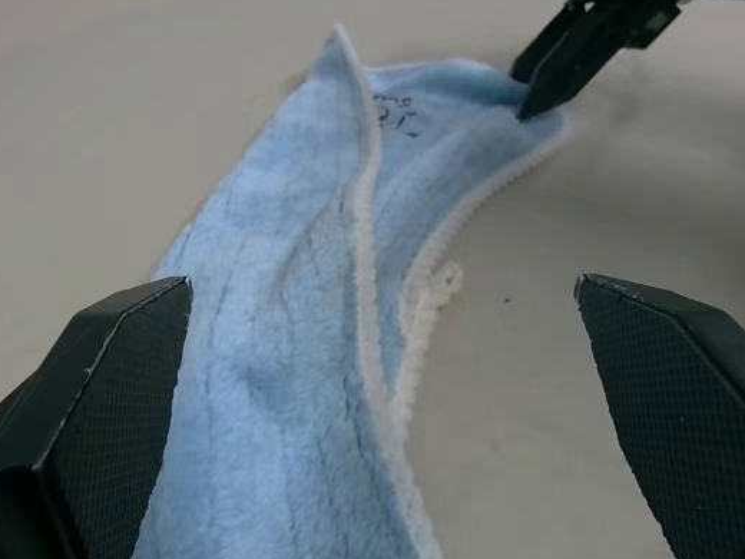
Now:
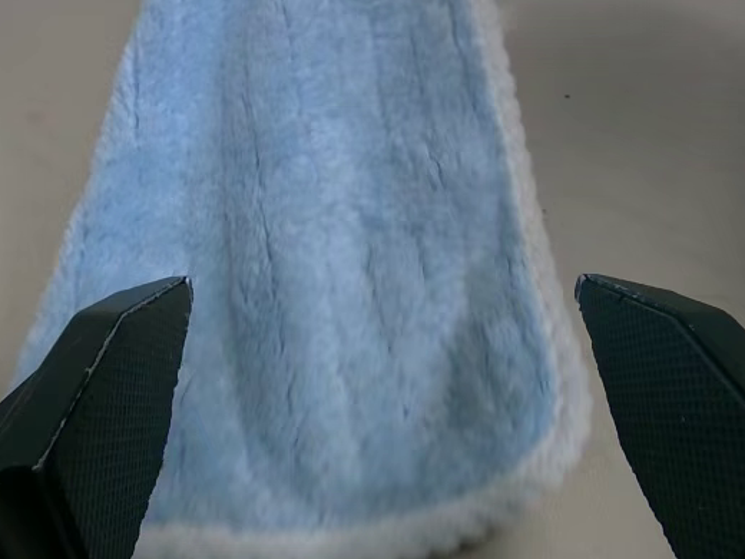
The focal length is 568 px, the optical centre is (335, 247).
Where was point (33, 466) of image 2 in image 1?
on the gripper
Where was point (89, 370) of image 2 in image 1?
on the gripper
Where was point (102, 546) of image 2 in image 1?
on the gripper
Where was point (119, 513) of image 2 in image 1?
on the gripper
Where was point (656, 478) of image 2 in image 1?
on the gripper
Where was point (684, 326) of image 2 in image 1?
on the gripper
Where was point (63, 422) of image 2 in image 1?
on the gripper
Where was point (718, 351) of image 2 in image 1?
on the gripper
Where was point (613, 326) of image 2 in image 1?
on the gripper
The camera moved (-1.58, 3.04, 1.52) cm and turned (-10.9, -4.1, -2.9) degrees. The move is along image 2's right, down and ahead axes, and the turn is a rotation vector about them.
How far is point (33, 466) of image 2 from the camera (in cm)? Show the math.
Same point in image 1: it moves with the camera, so can't triangulate
Estimated depth ≈ 5.5 cm
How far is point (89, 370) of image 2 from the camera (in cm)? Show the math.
Same point in image 1: it moves with the camera, so can't triangulate
Estimated depth ≈ 6.5 cm
